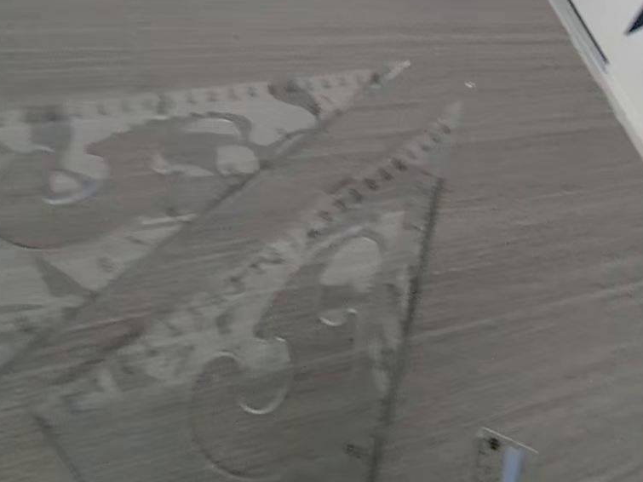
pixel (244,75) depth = 31.5 centimeters.
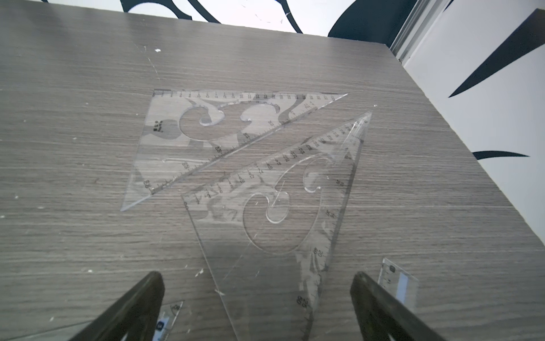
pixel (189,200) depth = 15.5 centimeters.
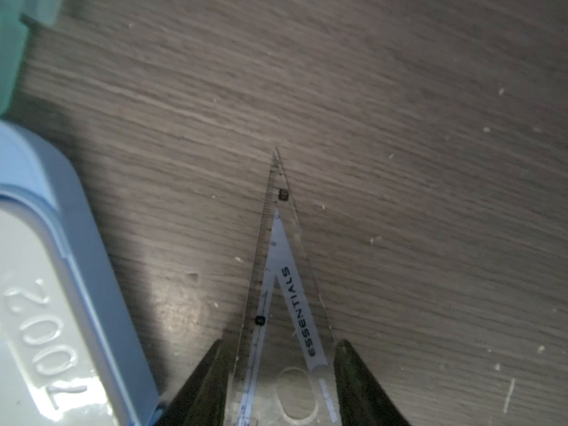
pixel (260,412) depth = 10.3 centimeters.
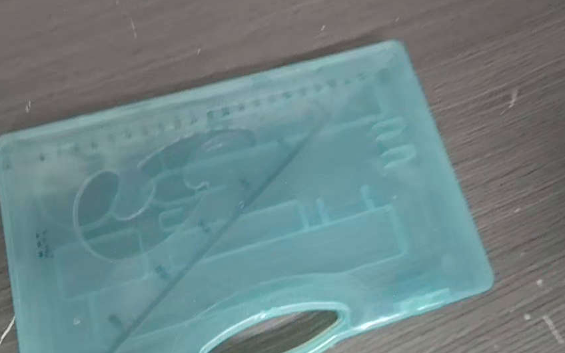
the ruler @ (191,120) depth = 27.9 centimeters.
